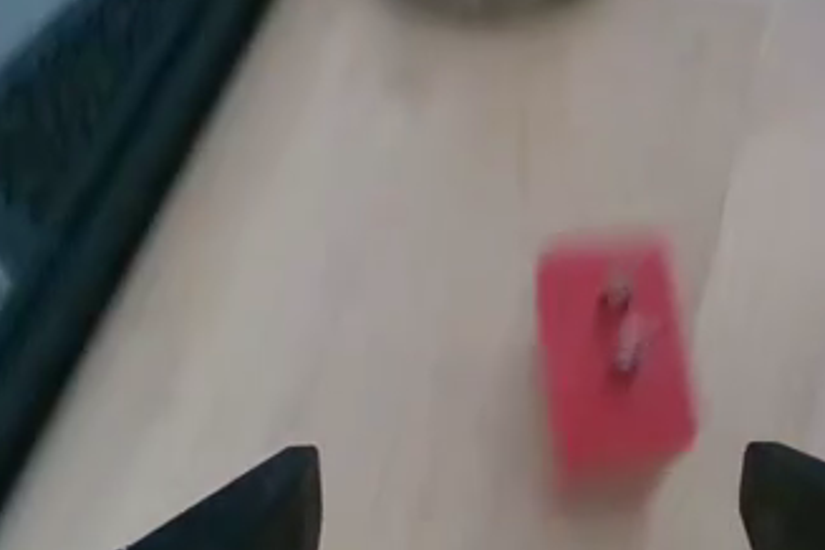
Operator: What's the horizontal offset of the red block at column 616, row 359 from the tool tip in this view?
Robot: Right: 2.2 cm.
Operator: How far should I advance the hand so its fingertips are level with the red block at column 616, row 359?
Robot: ~5.1 cm.
